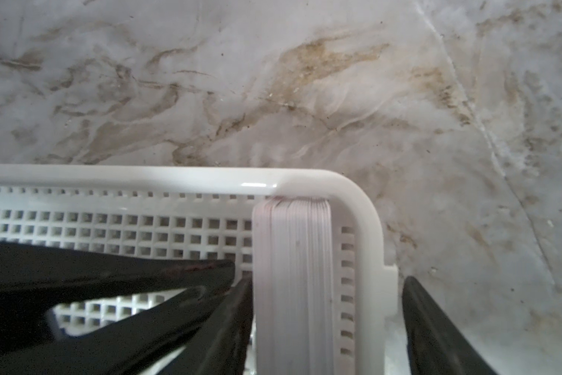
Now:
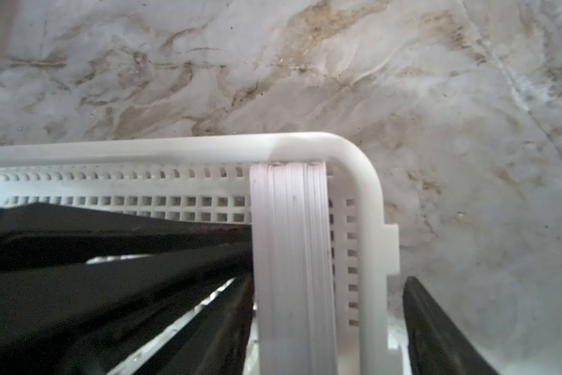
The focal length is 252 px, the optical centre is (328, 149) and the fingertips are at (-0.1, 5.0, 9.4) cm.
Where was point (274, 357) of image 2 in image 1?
out of view
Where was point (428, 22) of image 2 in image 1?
[418, 77]
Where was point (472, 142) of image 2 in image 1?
[451, 200]
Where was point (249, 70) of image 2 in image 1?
[237, 100]
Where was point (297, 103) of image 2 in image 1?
[283, 140]
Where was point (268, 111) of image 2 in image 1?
[253, 145]
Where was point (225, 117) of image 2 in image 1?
[208, 146]
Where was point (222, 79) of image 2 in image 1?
[208, 106]
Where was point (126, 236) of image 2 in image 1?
[94, 284]
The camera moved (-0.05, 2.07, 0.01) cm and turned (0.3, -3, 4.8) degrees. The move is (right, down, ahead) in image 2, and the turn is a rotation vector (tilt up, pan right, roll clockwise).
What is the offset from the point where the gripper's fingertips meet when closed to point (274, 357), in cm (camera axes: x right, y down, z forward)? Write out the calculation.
Match in image 1: out of view, so can't triangulate
Estimated depth: about 6.9 cm
Right of the camera: about -1.5 cm
Down from the camera: about 5.3 cm
Offset = (right, down, depth) - fingertips = (-1.5, 5.3, 6.9) - (-0.1, 5.0, 9.4) = (-1.4, 0.3, -2.5) cm
Would the fingertips close on that exact spot? yes
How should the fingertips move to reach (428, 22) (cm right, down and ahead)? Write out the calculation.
Match in image 1: (418, 77)
Lens distortion: small
With the camera's turn undone = (418, 77) rotated by (-0.3, 3, -4.8) degrees = (427, 69)
Disparity in y = 69 - 22 = 47 px
Pixels from centre = 69 - 149 = -80 px
Depth = (focal length * move down - pixels from centre * move ahead) / disparity = (252 * 2.07 - (-80) * 0.01) / 47 = (521.64 - (-0.8)) / 47 = 522.44 / 47 = 11.1 cm
Right of the camera: about 4.4 cm
Down from the camera: about -5.2 cm
Offset = (right, down, depth) - fingertips = (4.4, -5.2, 11.1) - (-0.1, 5.0, 9.4) = (4.5, -10.2, 1.7) cm
Would the fingertips close on that exact spot? no
